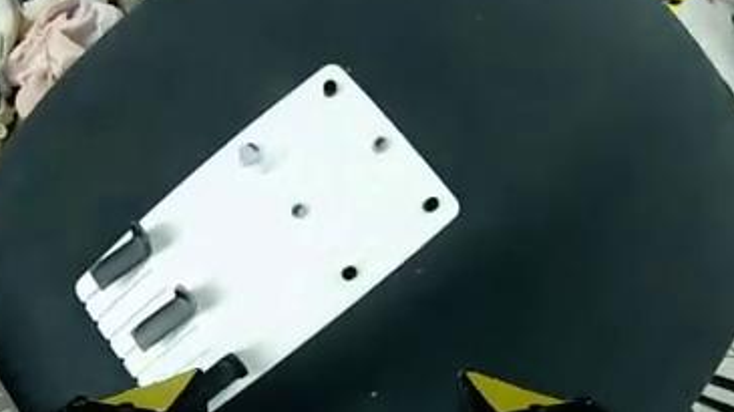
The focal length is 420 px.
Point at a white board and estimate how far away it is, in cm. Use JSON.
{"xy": [266, 228], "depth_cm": 32.4}
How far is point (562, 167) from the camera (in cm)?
32.8
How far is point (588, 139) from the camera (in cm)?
33.0
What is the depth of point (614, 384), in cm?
31.3
